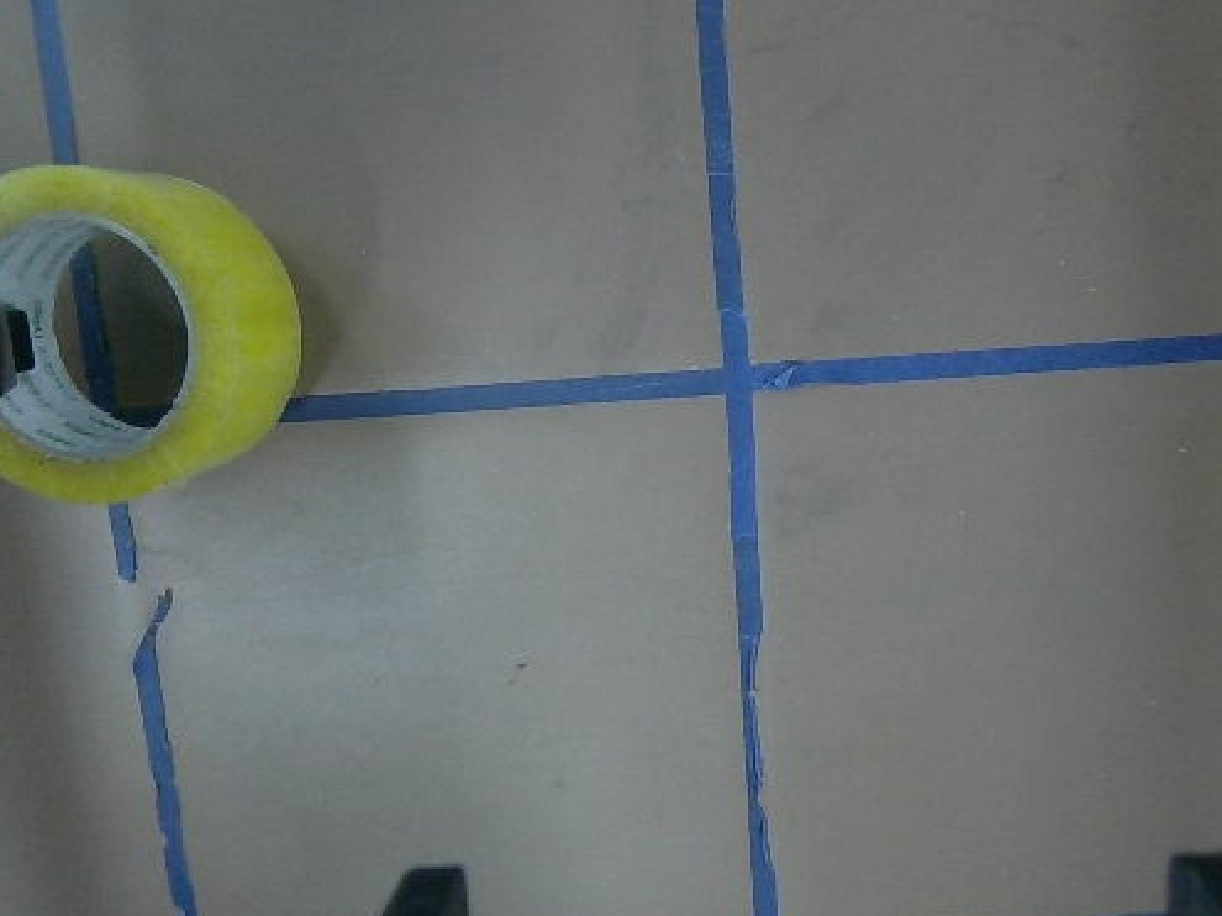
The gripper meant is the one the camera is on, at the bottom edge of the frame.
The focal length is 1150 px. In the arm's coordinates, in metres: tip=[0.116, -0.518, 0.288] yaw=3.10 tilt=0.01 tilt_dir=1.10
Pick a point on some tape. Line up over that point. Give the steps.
Tape: at (6, 248)
Where the gripper would land: (767, 535)
Error right in the picture ≈ -0.250 m
Error up in the picture ≈ 0.113 m
Picture right, in the arm's axes = (cos(yaw), sin(yaw)) = (cos(3.10), sin(3.10)) = (-0.999, 0.042)
Picture up, in the arm's axes = (-sin(yaw), cos(yaw)) = (-0.042, -0.999)
Move = error right × picture right + error up × picture up = -0.250 × (-0.999, 0.042) + 0.113 × (-0.042, -0.999) = (0.245, -0.123) m
New position = tip + move = (0.116, -0.518) + (0.245, -0.123) = (0.361, -0.641) m
Distance to move = √(0.245² + (-0.123)²) = 0.274 m
Lined up already (within 0.02 m)? 0.274 ≥ 0.02, so no
